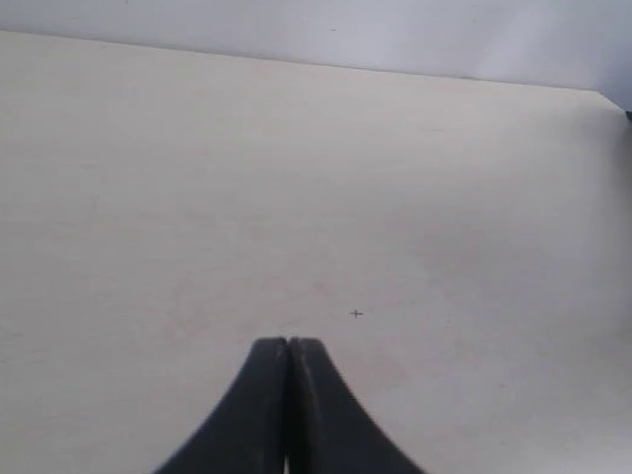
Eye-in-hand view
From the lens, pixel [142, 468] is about 11 in away.
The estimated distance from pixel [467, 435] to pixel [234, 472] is 13 in.
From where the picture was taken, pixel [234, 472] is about 3 in away.
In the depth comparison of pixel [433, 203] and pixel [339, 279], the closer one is pixel [339, 279].
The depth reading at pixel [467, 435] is 14 in.
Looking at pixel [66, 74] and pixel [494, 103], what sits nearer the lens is pixel [66, 74].
